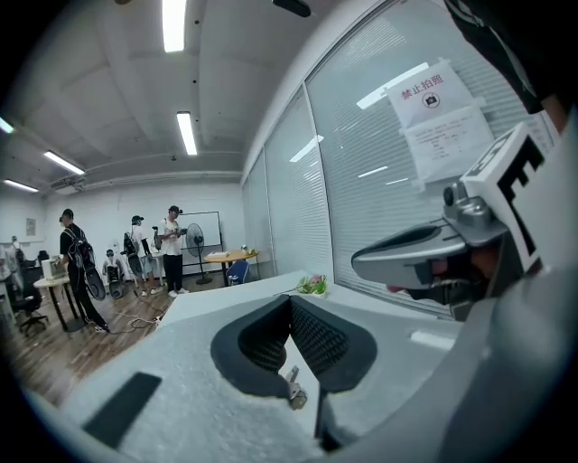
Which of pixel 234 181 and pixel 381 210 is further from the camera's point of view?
pixel 234 181

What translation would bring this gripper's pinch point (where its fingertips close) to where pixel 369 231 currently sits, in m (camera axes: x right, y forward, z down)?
(0.388, 0.503, -0.042)

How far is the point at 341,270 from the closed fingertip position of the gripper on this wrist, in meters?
0.774

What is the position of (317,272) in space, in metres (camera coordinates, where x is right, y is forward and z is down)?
(0.213, 0.996, 0.335)

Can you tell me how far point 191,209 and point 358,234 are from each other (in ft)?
13.133

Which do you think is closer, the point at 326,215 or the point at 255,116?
the point at 326,215

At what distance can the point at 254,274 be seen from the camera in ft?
10.436

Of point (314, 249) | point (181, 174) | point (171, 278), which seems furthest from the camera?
point (181, 174)

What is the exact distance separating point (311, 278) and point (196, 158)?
4.328m

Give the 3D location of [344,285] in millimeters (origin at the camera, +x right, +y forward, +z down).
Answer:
(338, 767, 348)

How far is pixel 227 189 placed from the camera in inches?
145.99

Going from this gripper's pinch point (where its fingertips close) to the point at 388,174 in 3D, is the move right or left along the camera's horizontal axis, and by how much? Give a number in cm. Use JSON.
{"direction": "right", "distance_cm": 42.5}

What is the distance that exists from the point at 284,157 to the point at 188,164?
349.0 cm

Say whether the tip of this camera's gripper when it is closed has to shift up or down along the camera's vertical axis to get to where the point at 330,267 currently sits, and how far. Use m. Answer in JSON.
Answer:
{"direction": "down", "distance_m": 0.197}

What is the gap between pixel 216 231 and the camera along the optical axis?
326.0cm

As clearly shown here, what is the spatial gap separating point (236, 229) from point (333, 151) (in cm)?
350.7

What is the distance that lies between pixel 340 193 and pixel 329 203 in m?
0.107

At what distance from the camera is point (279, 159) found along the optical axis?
4.650 feet

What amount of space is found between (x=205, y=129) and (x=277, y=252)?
3.326 m

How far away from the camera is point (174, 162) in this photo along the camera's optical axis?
2905 mm

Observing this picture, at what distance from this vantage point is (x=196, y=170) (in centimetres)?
321.0

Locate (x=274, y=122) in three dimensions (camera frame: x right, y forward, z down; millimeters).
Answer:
(-190, 1432, -1317)

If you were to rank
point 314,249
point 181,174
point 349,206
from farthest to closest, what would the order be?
point 181,174 → point 314,249 → point 349,206

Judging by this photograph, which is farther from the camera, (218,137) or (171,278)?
(218,137)

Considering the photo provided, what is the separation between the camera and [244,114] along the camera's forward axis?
7.658ft

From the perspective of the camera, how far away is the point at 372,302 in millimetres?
531

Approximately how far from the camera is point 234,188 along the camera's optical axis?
3800 mm
